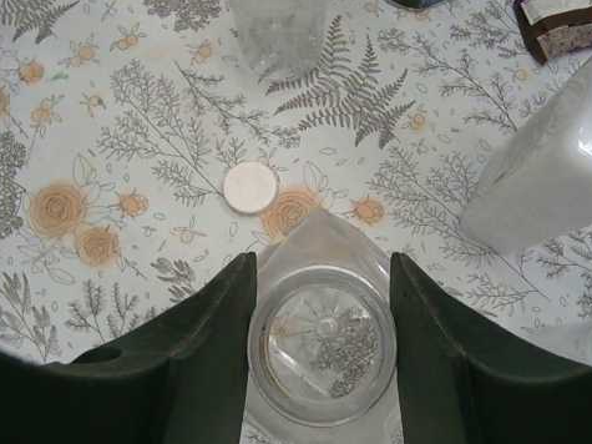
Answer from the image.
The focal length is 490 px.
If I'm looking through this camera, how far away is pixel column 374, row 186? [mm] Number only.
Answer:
362
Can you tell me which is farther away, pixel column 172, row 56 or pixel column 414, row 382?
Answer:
pixel column 172, row 56
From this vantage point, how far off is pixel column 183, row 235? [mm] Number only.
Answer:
359
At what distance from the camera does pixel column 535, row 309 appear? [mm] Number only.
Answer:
338
